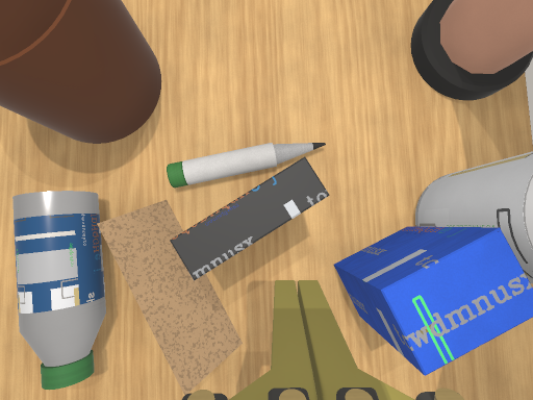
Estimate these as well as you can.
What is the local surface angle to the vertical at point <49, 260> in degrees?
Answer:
73
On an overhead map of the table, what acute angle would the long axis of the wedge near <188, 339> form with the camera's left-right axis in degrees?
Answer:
61
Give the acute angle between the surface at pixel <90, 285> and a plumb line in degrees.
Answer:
21
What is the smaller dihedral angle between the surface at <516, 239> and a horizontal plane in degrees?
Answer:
90
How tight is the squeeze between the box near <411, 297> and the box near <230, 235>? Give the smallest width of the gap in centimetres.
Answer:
5.0
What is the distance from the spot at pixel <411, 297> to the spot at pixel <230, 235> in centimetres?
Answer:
9.0
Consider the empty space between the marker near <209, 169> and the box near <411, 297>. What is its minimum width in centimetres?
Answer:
8.5
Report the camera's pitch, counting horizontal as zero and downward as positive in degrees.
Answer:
85
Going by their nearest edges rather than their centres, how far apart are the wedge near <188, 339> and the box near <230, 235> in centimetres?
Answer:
1.4
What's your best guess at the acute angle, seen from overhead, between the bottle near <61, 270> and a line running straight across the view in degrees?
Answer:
84
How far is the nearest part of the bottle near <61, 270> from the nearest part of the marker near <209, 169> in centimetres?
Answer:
5.1
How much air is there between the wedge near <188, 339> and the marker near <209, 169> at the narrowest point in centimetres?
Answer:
1.3
